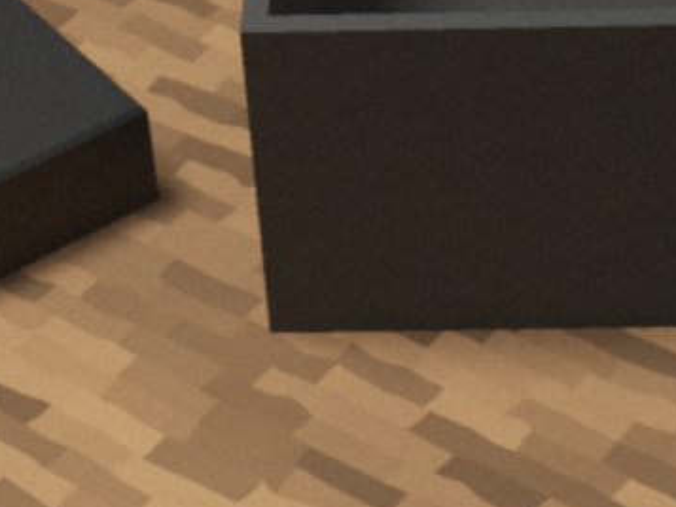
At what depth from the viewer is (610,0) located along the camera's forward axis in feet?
3.216

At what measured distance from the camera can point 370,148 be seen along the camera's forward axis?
81.1 cm

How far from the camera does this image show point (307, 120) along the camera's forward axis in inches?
31.70

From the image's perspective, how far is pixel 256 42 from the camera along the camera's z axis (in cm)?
78.6

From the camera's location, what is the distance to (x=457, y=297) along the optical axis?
851 millimetres

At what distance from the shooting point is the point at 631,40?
780 mm

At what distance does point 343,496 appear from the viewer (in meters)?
0.810

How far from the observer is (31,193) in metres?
0.876
